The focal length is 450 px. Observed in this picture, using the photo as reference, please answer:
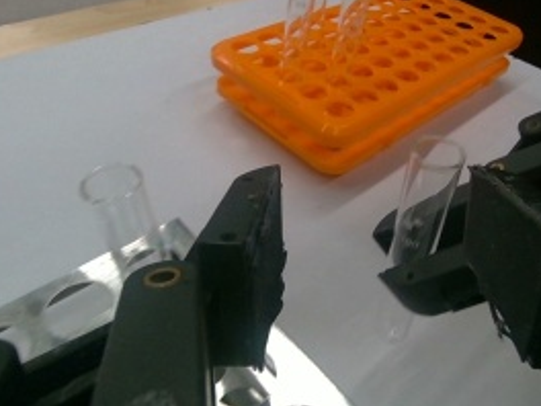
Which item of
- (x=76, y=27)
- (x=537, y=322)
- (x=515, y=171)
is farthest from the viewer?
(x=76, y=27)

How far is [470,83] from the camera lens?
334mm

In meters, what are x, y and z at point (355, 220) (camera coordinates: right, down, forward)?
(0.051, 0.010, 0.261)

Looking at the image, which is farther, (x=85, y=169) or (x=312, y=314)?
(x=85, y=169)

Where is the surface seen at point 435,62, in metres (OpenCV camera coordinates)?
(0.118, -0.101, 0.303)

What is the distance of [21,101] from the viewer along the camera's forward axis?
13.05 inches

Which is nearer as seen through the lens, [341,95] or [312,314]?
[312,314]

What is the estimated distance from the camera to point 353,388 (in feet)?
0.635

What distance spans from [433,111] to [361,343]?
184 mm

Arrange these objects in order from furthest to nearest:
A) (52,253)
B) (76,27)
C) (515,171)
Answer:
1. (76,27)
2. (52,253)
3. (515,171)

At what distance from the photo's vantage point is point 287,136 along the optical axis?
28.4 cm

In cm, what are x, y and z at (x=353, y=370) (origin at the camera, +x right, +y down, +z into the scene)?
(3.8, 7.6, 19.9)

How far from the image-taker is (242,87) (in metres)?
0.313

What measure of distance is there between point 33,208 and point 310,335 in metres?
0.168

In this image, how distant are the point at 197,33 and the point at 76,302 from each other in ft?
1.091

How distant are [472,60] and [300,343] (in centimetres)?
24.1

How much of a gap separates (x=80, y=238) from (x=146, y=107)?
4.80 inches

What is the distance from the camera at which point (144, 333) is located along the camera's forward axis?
63 mm

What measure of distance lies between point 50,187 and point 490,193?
253mm

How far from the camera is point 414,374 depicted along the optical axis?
198mm

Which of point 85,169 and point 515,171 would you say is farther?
point 85,169

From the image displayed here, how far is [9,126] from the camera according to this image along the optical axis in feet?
1.022

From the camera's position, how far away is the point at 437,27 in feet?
1.136
